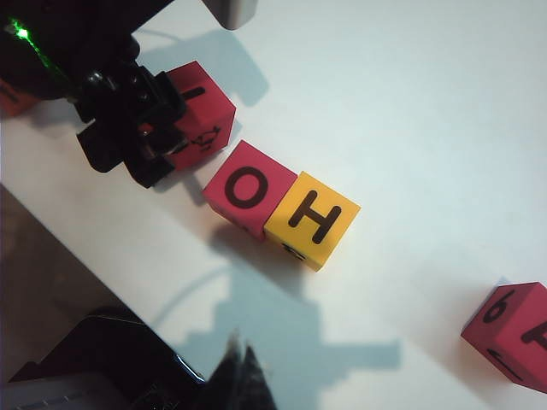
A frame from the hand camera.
Query: Find the distance between the yellow block and the camera. Use centimeters. Format: JSON
Result: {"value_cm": 27.0}
Query: How far left or right of the fingertips is the yellow block? Use centimeters. Format: JSON Positive means right.
Result: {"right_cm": 2.9}
